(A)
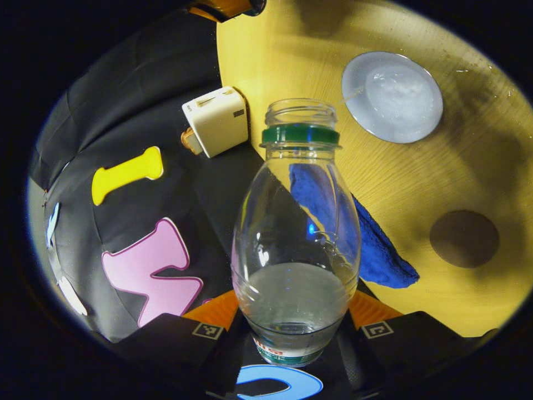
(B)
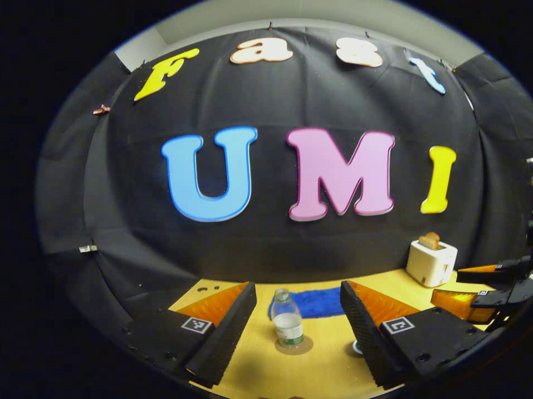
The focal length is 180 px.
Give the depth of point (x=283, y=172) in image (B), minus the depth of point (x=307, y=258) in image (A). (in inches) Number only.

18.1

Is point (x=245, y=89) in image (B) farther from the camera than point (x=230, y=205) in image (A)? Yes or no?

yes

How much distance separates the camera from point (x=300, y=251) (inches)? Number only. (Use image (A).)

2.5

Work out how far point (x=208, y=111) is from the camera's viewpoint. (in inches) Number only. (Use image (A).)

13.1

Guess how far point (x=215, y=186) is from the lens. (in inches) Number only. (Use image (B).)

21.5

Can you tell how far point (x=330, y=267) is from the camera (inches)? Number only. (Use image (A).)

2.5

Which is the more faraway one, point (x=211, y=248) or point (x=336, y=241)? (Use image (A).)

point (x=211, y=248)

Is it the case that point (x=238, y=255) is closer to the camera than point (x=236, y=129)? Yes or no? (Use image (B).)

no

